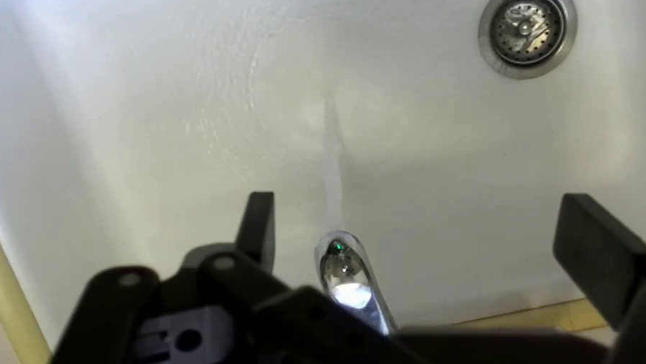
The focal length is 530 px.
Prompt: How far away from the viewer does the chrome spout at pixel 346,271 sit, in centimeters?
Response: I'd say 27 cm.

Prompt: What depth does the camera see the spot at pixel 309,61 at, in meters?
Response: Roughly 0.60 m.

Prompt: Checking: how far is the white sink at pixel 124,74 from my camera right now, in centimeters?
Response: Approximately 61 cm.

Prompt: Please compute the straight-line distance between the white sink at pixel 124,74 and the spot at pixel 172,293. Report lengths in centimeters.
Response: Around 55 cm.

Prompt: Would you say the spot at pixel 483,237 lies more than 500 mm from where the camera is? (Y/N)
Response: Y

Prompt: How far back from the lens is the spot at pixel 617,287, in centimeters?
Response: Close to 13 cm.

